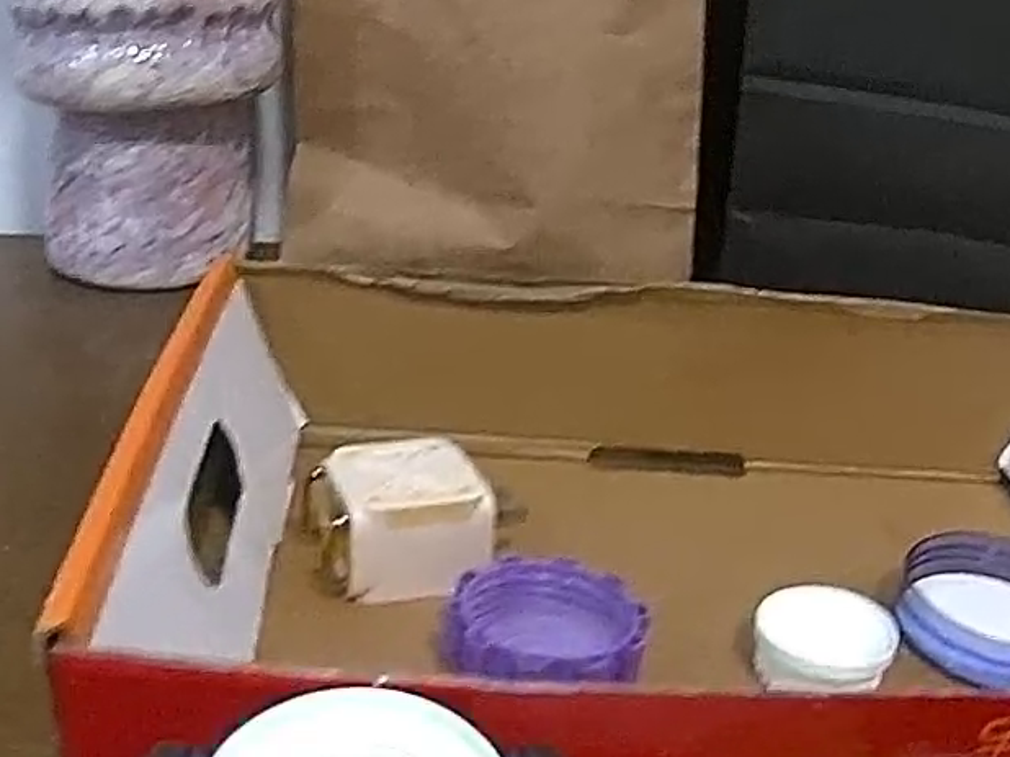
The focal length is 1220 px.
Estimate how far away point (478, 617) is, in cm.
31.9
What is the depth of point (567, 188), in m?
0.581
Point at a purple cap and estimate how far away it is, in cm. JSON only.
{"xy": [518, 620], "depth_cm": 31.8}
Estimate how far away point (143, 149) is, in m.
0.567
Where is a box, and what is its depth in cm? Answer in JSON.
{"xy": [700, 442], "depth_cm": 44.2}
